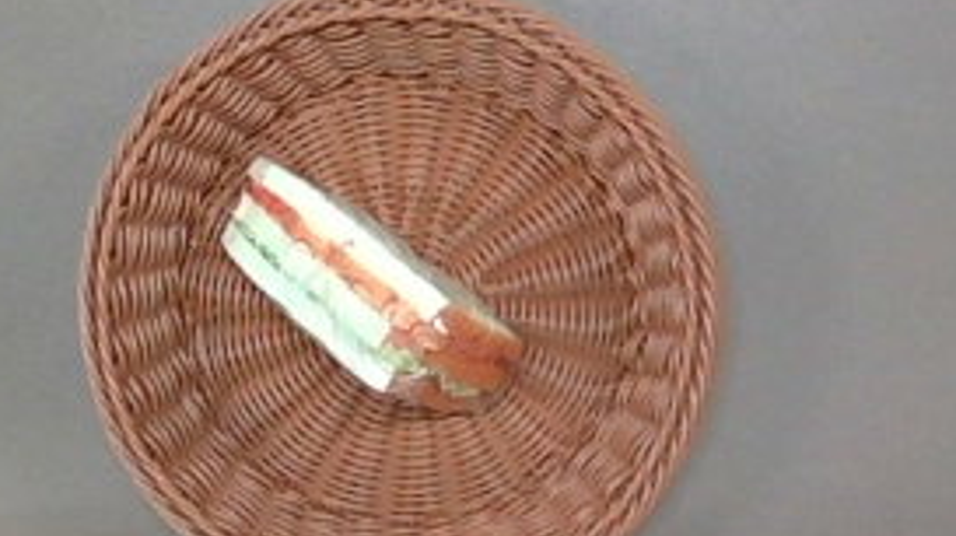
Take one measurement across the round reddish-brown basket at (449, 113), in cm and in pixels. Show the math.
Actual size ≈ 29.0 cm
Edge pixels: (82, 303), (716, 303)
Size in pixels = 716 − 82 = 634 px
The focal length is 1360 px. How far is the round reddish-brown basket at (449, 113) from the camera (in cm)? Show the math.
Distance = focal length × actual size / size in pixels = 1360 × 29.0 / 634 = 62.2 cm
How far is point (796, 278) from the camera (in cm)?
68.3
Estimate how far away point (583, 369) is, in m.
0.67
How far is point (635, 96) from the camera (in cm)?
61.0
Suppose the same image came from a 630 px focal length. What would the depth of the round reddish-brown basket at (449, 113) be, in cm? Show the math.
Distance = focal length × actual size / size in pixels = 630 × 29.0 / 634 = 28.8 cm
